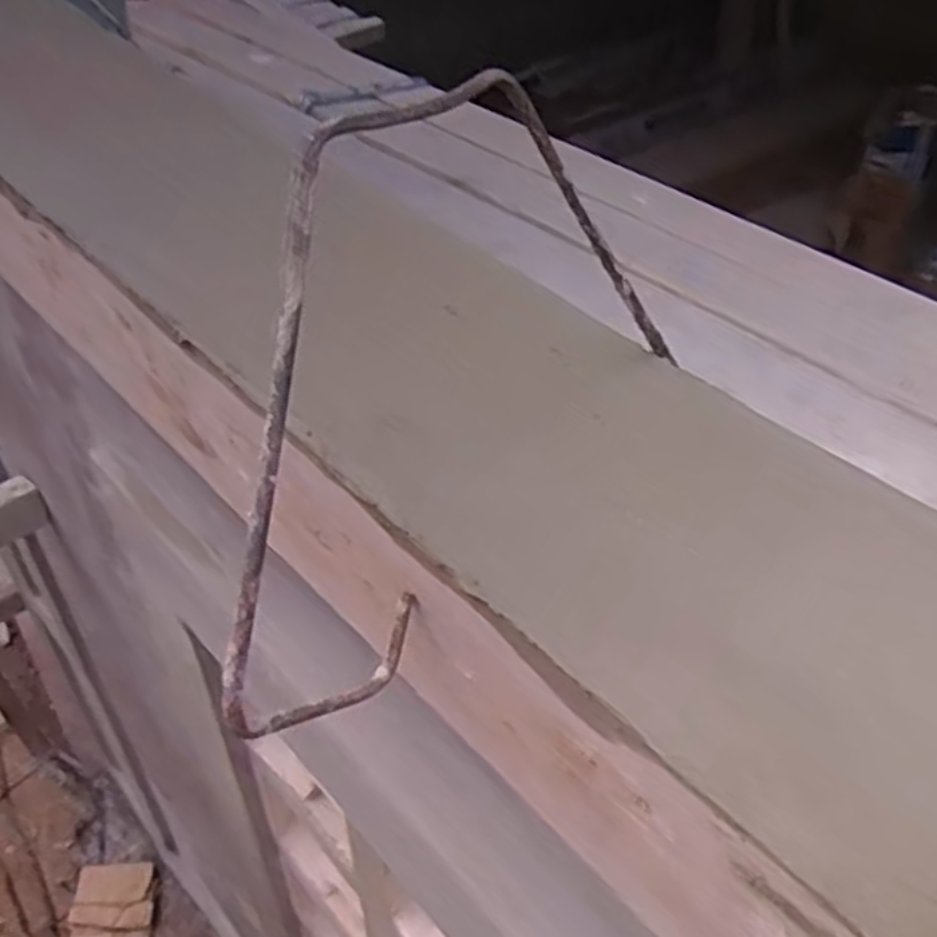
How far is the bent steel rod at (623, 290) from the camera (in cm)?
29.1
